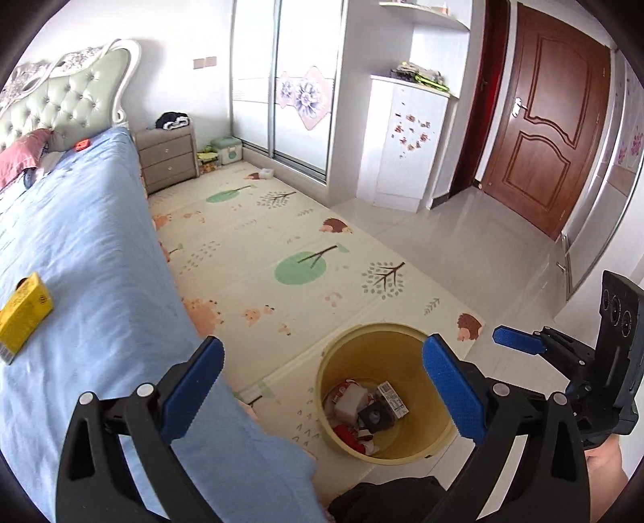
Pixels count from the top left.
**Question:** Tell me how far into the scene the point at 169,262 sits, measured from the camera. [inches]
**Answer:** 35.7 inches.

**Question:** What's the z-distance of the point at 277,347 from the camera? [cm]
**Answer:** About 70.9 centimeters from the camera.

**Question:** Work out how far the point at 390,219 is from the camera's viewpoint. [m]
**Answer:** The point at 390,219 sits about 1.306 meters away.

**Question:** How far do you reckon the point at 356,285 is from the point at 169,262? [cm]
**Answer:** Approximately 77.9 centimeters.

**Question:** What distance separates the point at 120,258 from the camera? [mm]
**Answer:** 233 millimeters from the camera.

